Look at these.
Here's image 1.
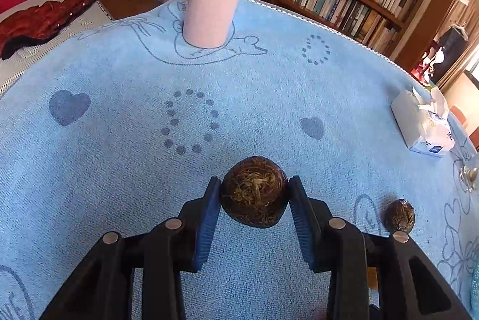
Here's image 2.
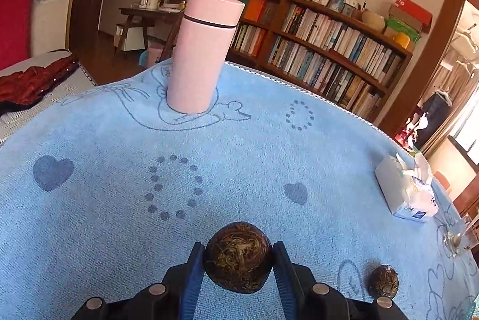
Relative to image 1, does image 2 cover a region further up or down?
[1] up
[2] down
[1]
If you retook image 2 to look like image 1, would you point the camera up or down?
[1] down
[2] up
[1]
